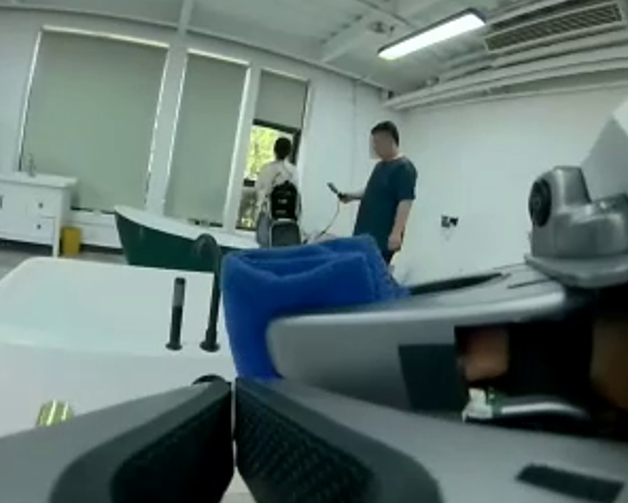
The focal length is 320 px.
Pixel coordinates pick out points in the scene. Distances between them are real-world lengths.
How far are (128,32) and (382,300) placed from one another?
13.642 ft

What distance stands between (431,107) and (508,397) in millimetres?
4842

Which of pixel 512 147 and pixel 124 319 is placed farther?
pixel 512 147

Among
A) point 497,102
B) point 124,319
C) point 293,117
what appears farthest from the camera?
point 293,117

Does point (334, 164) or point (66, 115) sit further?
point (334, 164)

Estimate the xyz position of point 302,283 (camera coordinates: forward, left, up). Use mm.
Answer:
(123, 4, -12)

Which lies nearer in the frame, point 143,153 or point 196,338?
point 196,338

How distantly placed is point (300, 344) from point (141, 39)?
4121mm

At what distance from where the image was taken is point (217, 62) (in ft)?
11.142

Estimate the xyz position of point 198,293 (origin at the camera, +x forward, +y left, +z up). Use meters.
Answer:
(1.172, 0.435, -0.169)

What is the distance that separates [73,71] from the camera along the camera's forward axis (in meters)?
2.545

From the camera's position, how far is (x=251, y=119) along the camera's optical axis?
3747 mm

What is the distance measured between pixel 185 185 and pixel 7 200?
200.8cm

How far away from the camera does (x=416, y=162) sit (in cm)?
443.8

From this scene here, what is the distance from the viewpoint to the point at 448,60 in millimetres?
3422

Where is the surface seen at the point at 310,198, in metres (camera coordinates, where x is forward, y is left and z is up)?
(4.349, 0.031, 0.714)

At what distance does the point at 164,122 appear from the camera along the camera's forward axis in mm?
3225

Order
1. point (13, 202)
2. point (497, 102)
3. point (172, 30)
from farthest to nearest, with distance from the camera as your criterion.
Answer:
1. point (497, 102)
2. point (172, 30)
3. point (13, 202)

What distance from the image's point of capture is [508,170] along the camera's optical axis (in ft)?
10.951

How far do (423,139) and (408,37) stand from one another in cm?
189.7

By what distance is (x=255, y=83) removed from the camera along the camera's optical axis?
12.015ft

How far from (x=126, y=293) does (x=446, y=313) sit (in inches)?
45.07

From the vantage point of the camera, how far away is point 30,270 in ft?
2.972
